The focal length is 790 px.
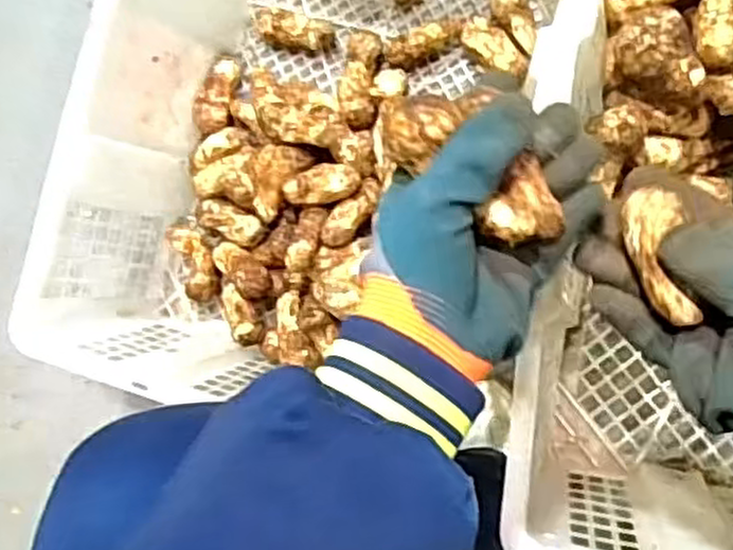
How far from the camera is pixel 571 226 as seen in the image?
0.367 m

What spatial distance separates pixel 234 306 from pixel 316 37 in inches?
10.01

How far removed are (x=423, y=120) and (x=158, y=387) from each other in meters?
0.369

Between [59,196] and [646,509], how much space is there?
479 millimetres

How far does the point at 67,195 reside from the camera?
624 mm

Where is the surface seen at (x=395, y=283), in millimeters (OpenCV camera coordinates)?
(13, 3, 316)

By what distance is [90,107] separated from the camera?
0.619m

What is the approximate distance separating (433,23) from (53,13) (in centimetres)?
39.8

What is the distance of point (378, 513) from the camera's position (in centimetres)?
27.3

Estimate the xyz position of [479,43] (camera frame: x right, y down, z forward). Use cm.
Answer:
(10.1, -20.2, 68.1)

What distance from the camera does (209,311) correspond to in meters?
0.780

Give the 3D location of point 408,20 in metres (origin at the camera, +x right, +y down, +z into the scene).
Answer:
(0.041, -0.234, 0.724)

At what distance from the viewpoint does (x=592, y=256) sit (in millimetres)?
387

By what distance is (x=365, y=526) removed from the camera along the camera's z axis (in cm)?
27.0

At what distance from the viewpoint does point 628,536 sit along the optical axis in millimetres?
470

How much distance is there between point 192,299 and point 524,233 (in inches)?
19.08

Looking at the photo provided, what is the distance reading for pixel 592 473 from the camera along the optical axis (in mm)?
571
